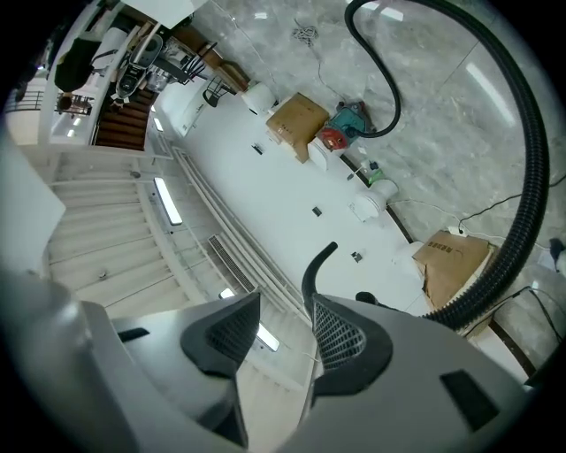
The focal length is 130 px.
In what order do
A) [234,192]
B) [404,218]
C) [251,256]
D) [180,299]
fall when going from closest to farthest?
[180,299] < [404,218] < [251,256] < [234,192]

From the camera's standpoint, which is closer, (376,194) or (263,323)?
(376,194)

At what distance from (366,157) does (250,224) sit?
2436 mm

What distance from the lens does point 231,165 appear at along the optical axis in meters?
2.777

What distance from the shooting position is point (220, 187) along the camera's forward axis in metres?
2.956

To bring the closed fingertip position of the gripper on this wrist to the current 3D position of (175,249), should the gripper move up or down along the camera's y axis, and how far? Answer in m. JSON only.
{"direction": "down", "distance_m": 0.278}

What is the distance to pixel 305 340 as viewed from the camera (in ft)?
7.588

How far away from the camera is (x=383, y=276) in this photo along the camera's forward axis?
2.175 m

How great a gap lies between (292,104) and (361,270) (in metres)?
2.922

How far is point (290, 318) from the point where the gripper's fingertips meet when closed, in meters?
3.053

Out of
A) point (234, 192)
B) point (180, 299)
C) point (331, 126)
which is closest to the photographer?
point (331, 126)

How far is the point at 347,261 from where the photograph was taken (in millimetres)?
2365

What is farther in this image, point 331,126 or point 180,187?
point 180,187

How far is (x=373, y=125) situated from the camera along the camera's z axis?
0.902 m

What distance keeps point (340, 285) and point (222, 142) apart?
4185 millimetres

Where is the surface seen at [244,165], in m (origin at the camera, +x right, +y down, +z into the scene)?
(-0.879, -1.344, 2.678)

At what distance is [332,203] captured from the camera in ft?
7.512

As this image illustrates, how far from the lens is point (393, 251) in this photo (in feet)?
6.780

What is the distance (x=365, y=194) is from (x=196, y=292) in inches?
99.77

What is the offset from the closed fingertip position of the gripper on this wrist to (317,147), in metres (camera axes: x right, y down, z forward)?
(0.387, -1.020, 1.334)

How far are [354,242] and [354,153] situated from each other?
150.5 centimetres

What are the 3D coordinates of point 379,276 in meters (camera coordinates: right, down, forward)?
(1.830, 0.937, 2.199)

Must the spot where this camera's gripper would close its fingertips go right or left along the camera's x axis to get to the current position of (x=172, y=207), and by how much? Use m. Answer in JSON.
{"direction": "left", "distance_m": 1.831}

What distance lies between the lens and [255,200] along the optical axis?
2736 millimetres

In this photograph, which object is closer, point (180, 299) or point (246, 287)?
point (180, 299)

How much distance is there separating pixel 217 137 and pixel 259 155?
140.7 cm

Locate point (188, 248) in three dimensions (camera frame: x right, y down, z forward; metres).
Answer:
(-1.627, 0.339, 1.967)
